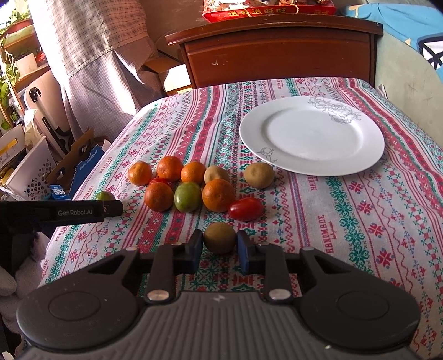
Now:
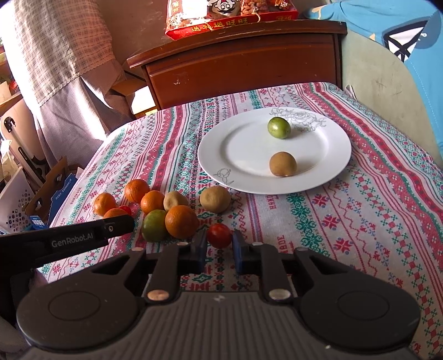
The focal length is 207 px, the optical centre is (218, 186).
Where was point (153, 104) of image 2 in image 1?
[187, 83]
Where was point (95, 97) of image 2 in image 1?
[128, 71]
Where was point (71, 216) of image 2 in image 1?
[100, 184]
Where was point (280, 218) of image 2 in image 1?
[320, 199]
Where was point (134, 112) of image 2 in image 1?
[166, 90]
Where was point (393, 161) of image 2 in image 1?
[420, 161]
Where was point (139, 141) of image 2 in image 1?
[174, 116]
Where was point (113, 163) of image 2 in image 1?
[147, 135]
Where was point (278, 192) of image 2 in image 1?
[319, 174]
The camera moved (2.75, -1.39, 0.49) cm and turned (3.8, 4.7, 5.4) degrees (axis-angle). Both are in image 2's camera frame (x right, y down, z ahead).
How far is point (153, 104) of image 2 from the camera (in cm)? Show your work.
In image 1: (187, 83)
Lens distortion: too large to triangulate
Depth ≈ 58.5 cm
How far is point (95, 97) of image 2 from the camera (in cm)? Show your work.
In image 1: (128, 71)
Lens distortion: too large to triangulate
Depth ≈ 50.6 cm
